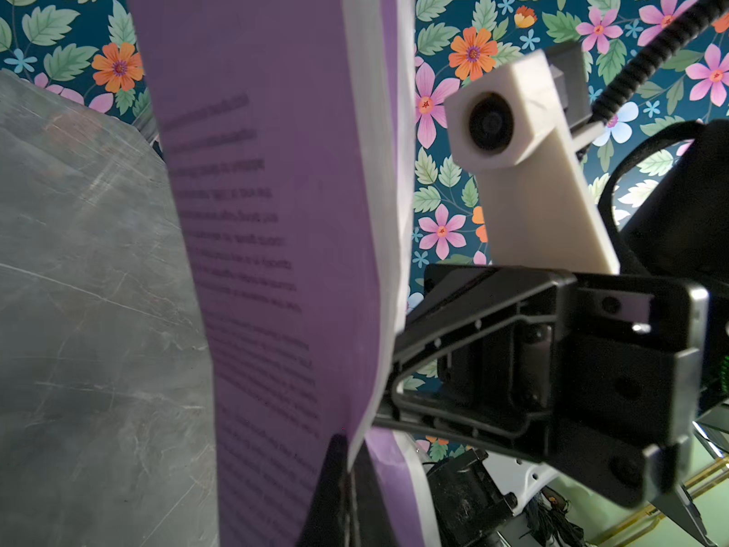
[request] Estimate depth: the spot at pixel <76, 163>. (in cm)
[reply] about 37.4 cm
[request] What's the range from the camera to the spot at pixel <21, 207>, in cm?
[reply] about 27.3 cm
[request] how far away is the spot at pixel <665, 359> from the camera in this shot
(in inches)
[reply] about 3.5 in
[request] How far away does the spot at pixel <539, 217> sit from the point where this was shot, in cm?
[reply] about 12.0 cm
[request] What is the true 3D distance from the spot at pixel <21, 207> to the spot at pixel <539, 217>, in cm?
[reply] about 42.0 cm
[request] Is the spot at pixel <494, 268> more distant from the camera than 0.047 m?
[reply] yes
